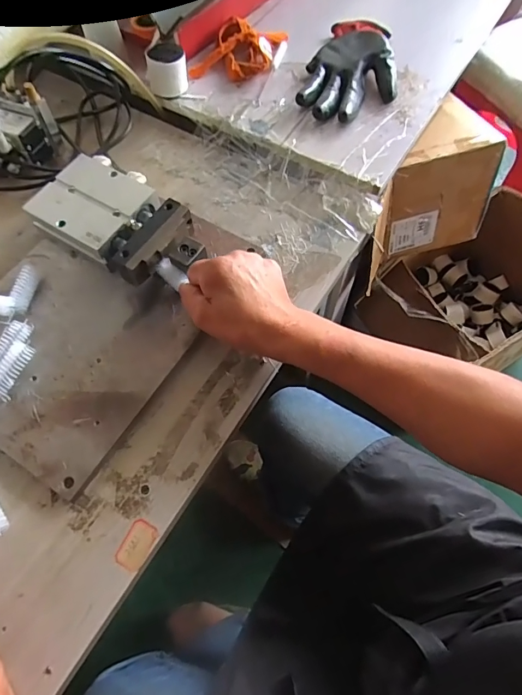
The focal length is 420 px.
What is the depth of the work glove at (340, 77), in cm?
56.3
